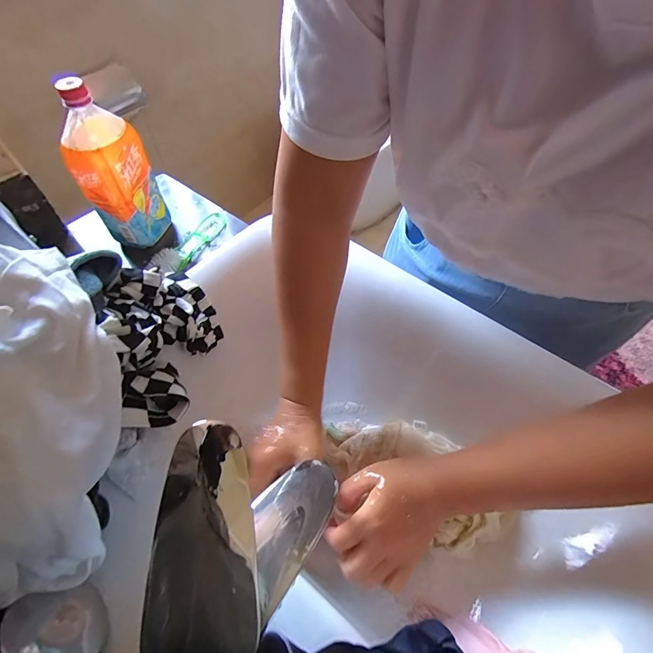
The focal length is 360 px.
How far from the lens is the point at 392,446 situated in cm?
38.1

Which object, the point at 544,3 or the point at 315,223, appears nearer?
the point at 544,3

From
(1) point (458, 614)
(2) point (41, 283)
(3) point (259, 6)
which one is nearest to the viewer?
(2) point (41, 283)

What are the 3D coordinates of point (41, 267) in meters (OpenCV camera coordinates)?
(-0.199, -0.042, 0.251)

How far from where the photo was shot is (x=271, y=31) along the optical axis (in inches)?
48.36

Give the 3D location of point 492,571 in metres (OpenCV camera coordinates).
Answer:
(0.156, 0.231, 0.338)

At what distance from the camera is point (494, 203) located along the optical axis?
22.4cm

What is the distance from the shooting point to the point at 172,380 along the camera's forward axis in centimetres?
35.2

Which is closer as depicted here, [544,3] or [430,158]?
[544,3]

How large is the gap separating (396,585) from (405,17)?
0.413 meters

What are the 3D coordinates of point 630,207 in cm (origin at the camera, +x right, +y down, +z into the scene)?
(15.8, -6.1, 18.6)

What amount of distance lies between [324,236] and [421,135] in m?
0.128

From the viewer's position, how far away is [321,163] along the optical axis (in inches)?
12.01

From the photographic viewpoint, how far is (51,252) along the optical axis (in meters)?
0.286

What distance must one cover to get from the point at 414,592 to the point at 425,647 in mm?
149

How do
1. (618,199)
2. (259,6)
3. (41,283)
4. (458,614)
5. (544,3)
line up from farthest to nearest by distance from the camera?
(259,6), (458,614), (41,283), (618,199), (544,3)

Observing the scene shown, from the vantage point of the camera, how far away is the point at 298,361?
35.6cm

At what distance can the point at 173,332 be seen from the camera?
0.377 meters

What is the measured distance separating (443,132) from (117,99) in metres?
1.121

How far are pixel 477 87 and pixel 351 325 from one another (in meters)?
0.278

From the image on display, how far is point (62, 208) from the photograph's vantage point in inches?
24.24

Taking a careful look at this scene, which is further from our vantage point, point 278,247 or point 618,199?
point 278,247

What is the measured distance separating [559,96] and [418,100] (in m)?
0.076
